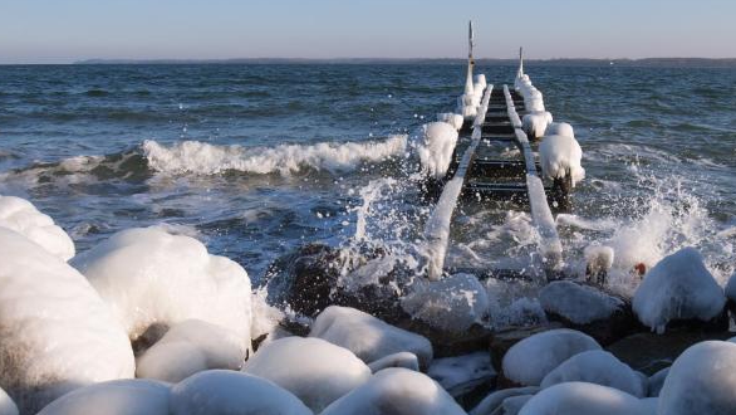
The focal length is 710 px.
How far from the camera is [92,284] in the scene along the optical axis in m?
3.00

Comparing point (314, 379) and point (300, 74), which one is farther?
point (300, 74)

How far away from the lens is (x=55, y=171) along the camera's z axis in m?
10.8

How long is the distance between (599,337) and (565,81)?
4677 centimetres

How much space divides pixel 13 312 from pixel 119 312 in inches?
29.4

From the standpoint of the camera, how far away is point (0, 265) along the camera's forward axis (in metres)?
2.34

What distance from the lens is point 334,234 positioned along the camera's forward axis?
23.4 feet

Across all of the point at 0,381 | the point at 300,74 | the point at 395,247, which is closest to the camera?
the point at 0,381

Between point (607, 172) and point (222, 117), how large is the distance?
1304 cm

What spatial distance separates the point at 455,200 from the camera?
6.12 m

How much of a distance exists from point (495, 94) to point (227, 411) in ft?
72.1

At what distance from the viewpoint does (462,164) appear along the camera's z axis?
8.27 metres

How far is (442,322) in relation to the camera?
3.78 metres

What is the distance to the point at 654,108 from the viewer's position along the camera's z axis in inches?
917

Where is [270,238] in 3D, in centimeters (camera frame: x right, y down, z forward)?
(-97, 31, 707)

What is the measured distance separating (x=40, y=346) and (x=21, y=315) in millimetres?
121

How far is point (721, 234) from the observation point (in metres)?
6.90

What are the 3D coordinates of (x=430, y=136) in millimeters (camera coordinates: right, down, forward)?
(758, -864, 8786)

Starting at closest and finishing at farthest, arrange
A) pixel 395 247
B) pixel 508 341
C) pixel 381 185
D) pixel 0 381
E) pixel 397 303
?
pixel 0 381 → pixel 508 341 → pixel 397 303 → pixel 395 247 → pixel 381 185

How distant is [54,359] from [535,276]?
311 cm

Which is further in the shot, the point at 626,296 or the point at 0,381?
the point at 626,296

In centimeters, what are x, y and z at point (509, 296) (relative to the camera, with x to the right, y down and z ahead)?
(87, 55, 442)
